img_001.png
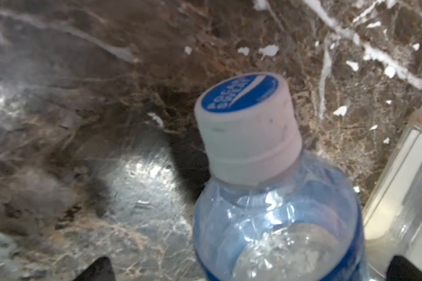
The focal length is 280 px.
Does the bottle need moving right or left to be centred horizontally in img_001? Left.
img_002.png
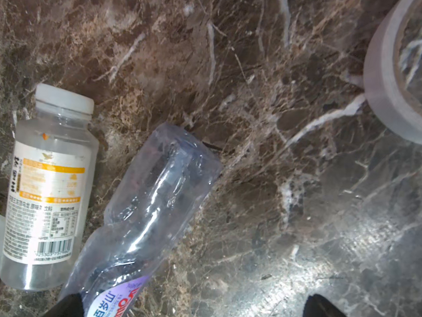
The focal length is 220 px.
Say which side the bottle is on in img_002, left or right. Left.
